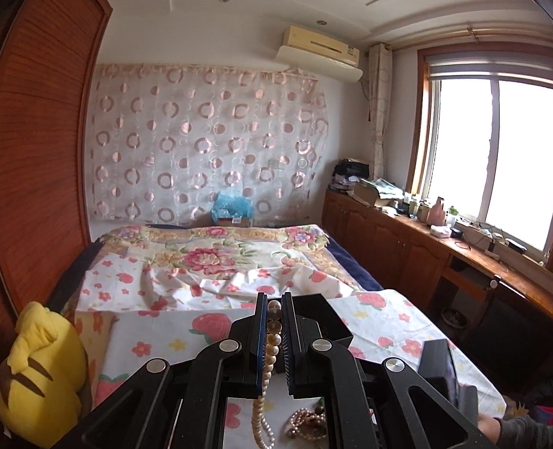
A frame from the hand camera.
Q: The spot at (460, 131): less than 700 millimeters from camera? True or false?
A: false
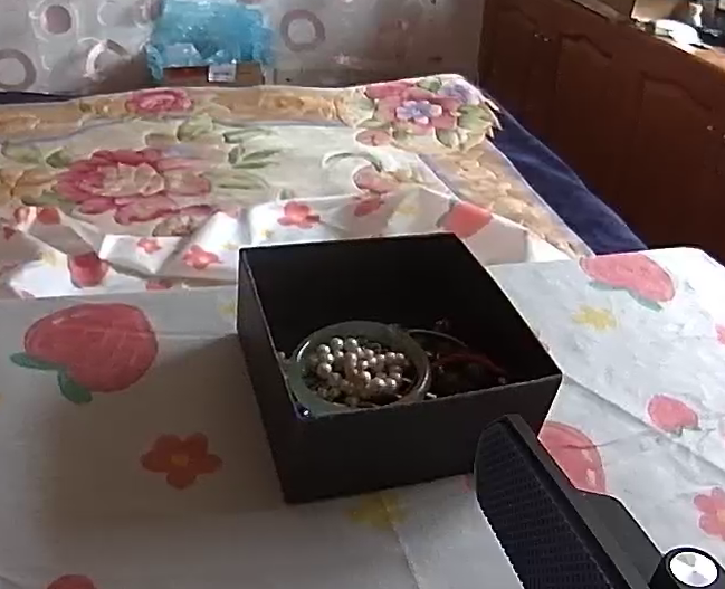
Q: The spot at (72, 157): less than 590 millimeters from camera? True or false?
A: false
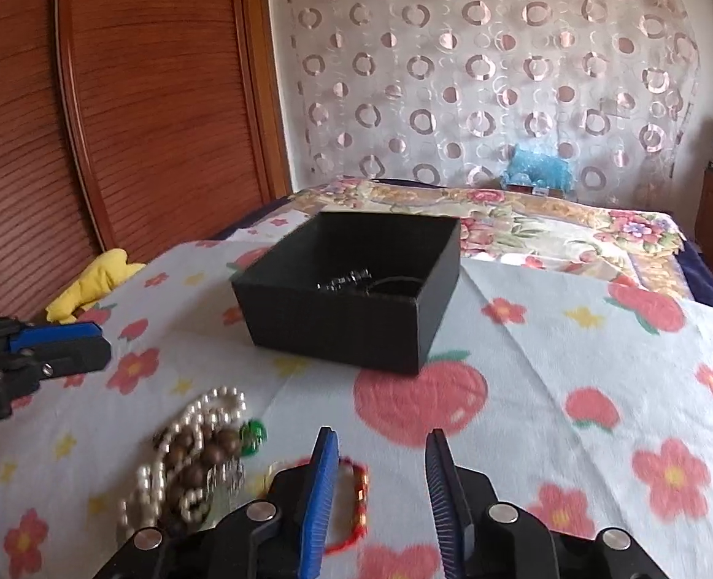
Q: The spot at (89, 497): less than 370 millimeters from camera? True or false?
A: true
